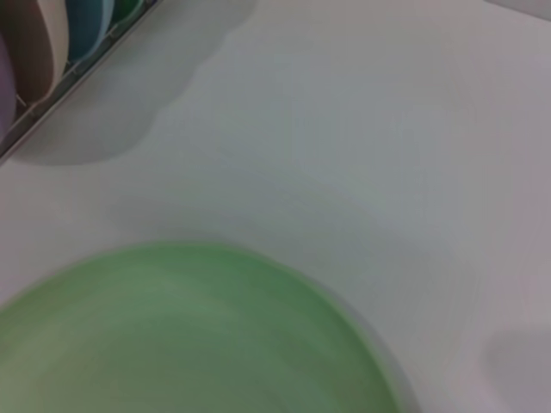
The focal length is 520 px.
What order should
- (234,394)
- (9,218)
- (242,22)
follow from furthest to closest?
1. (242,22)
2. (9,218)
3. (234,394)

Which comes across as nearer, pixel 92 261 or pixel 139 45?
pixel 92 261

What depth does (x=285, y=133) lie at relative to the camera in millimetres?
290

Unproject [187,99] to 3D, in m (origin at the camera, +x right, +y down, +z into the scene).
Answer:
(-0.056, -0.064, 0.309)

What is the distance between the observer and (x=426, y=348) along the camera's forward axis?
0.730 feet

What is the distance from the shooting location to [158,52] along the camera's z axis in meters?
0.332

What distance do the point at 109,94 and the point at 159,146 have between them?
55 millimetres

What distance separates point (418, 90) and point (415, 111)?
0.016 m

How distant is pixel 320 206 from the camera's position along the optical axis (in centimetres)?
26.3

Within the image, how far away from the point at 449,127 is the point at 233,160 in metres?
0.118

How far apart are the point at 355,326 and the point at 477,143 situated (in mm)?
121

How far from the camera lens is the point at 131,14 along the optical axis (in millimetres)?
307

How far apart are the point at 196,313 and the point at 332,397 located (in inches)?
2.76

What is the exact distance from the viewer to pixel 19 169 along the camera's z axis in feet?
0.957

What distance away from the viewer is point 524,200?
256 mm

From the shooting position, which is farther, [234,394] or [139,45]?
[139,45]

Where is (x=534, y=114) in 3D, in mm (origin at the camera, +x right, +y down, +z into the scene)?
(136, -50, 282)

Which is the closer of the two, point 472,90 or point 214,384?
point 214,384

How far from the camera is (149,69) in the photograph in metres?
0.325

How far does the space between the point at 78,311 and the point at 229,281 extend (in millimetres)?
70

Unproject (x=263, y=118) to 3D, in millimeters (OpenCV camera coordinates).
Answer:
(-11, -51, 297)

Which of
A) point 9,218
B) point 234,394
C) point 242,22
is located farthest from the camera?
point 242,22

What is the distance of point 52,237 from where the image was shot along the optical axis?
10.48 inches
